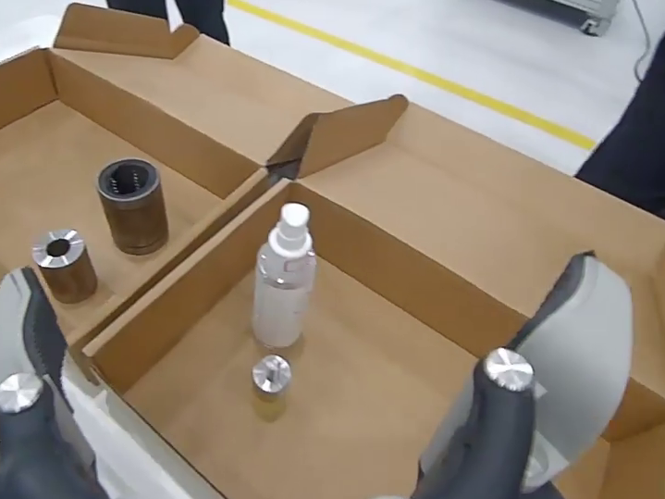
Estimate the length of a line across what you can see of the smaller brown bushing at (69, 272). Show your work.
Actual span ≈ 6.0 cm
Edge pixels: (50, 232), (83, 300)
Span in the image = √((83 - 50)² + (300 - 232)²) = 76 px
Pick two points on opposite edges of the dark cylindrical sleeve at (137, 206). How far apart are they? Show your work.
Actual span ≈ 4.8 cm
Edge pixels: (105, 215), (164, 199)
Span in the image = √((164 - 105)² + (215 - 199)²) = 61 px
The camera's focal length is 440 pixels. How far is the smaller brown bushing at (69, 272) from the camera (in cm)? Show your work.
Distance from the camera = focal length × actual span / span in the image = 440 × 6.0 / 76 = 34.7 cm
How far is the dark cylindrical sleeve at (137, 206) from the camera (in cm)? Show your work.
Distance from the camera = focal length × actual span / span in the image = 440 × 4.8 / 61 = 34.6 cm
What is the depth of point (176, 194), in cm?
44.3
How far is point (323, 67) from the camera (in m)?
1.862
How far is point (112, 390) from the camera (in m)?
0.268
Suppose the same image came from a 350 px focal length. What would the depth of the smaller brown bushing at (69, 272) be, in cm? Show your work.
Distance from the camera = focal length × actual span / span in the image = 350 × 6.0 / 76 = 27.6 cm
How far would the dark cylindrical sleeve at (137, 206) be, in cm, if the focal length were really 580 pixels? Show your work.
Distance from the camera = focal length × actual span / span in the image = 580 × 4.8 / 61 = 45.6 cm
